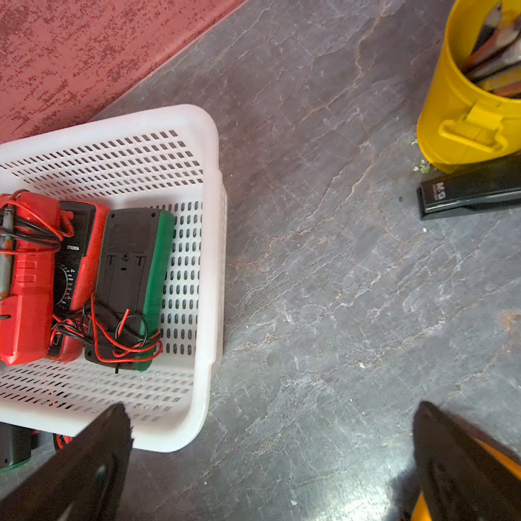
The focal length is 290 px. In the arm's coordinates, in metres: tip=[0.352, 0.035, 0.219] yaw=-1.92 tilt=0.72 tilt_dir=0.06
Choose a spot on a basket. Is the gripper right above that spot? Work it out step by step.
Basket: pixel (143, 159)
Going straight down, the gripper lands at: (338, 351)
Error right in the picture ≈ -0.193 m
Error up in the picture ≈ 0.184 m
Picture right, in the arm's axes = (cos(yaw), sin(yaw)) = (cos(-1.92), sin(-1.92)) = (-0.342, -0.940)
Picture up, in the arm's axes = (-sin(yaw), cos(yaw)) = (0.940, -0.342)
Move = error right * picture right + error up * picture up = -0.193 * (-0.342, -0.940) + 0.184 * (0.940, -0.342) = (0.239, 0.118) m
New position = tip + move = (0.352, 0.035) + (0.239, 0.118) = (0.591, 0.153) m
Distance to move = sqrt(0.239^2 + 0.118^2) = 0.267 m
Lined up (within 0.02 m)? 0.267 >= 0.02, so no
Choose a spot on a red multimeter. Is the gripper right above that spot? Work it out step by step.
Red multimeter: pixel (79, 255)
Going straight down, the gripper lands at: (338, 351)
Error right in the picture ≈ -0.302 m
Error up in the picture ≈ 0.096 m
Picture right, in the arm's axes = (cos(yaw), sin(yaw)) = (cos(-1.92), sin(-1.92)) = (-0.342, -0.940)
Picture up, in the arm's axes = (-sin(yaw), cos(yaw)) = (0.940, -0.342)
Move = error right * picture right + error up * picture up = -0.302 * (-0.342, -0.940) + 0.096 * (0.940, -0.342) = (0.194, 0.251) m
New position = tip + move = (0.352, 0.035) + (0.194, 0.251) = (0.546, 0.286) m
Distance to move = sqrt(0.194^2 + 0.251^2) = 0.317 m
Lined up (within 0.02 m)? 0.317 >= 0.02, so no
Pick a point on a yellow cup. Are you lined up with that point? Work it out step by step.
Yellow cup: pixel (473, 127)
Going straight down, the gripper lands at: (338, 351)
Error right in the picture ≈ 0.106 m
Error up in the picture ≈ 0.153 m
Picture right, in the arm's axes = (cos(yaw), sin(yaw)) = (cos(-1.92), sin(-1.92)) = (-0.342, -0.940)
Picture up, in the arm's axes = (-sin(yaw), cos(yaw)) = (0.940, -0.342)
Move = error right * picture right + error up * picture up = 0.106 * (-0.342, -0.940) + 0.153 * (0.940, -0.342) = (0.108, -0.152) m
New position = tip + move = (0.352, 0.035) + (0.108, -0.152) = (0.460, -0.117) m
Distance to move = sqrt(0.108^2 + (-0.152)^2) = 0.186 m
Lined up (within 0.02 m)? 0.186 >= 0.02, so no
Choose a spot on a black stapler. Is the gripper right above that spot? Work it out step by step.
Black stapler: pixel (519, 179)
Going straight down, the gripper lands at: (338, 351)
Error right in the picture ≈ 0.145 m
Error up in the picture ≈ 0.128 m
Picture right, in the arm's axes = (cos(yaw), sin(yaw)) = (cos(-1.92), sin(-1.92)) = (-0.342, -0.940)
Picture up, in the arm's axes = (-sin(yaw), cos(yaw)) = (0.940, -0.342)
Move = error right * picture right + error up * picture up = 0.145 * (-0.342, -0.940) + 0.128 * (0.940, -0.342) = (0.071, -0.180) m
New position = tip + move = (0.352, 0.035) + (0.071, -0.180) = (0.423, -0.145) m
Distance to move = sqrt(0.071^2 + (-0.180)^2) = 0.193 m
Lined up (within 0.02 m)? 0.193 >= 0.02, so no
